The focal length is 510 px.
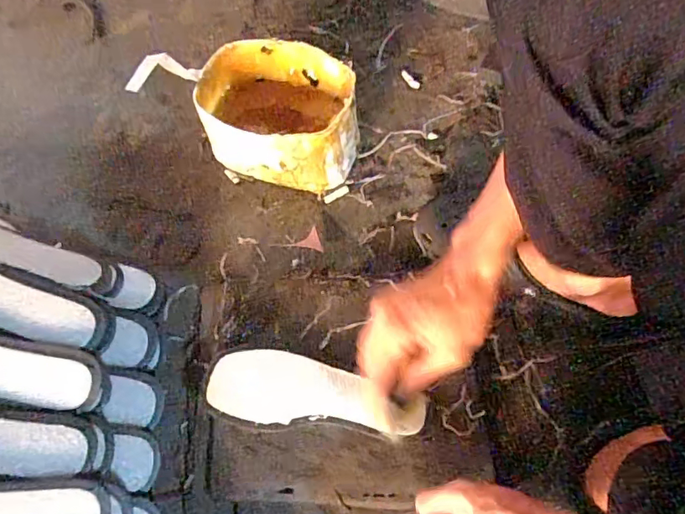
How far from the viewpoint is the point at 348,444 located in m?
0.517

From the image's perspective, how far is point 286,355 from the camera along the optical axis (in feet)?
1.793

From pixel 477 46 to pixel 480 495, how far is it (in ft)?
2.111

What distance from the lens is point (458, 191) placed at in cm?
68.0

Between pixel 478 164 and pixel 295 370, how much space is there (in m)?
0.373

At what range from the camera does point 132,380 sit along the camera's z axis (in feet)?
1.766

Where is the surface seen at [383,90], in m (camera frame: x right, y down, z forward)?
(0.061, -0.247, 0.771)

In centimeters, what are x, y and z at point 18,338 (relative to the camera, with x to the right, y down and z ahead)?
(-31.6, 8.0, 48.6)

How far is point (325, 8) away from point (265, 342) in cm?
63.3

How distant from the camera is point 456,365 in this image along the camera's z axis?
42.3 cm

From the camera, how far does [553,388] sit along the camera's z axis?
0.541m

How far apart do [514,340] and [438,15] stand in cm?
53.4

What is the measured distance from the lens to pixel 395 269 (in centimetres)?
63.0

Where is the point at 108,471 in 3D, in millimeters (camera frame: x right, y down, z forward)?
(-230, 211, 485)

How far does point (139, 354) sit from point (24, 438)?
0.441 ft

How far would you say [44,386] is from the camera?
480 millimetres

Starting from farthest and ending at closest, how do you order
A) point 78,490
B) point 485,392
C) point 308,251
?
point 308,251, point 485,392, point 78,490

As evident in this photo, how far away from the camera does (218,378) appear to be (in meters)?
0.532

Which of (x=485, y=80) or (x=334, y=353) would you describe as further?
(x=485, y=80)

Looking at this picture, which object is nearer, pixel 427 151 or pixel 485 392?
pixel 485 392

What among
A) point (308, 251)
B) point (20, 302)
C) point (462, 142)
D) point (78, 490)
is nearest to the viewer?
point (78, 490)

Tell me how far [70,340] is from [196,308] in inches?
5.52

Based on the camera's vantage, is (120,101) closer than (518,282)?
No
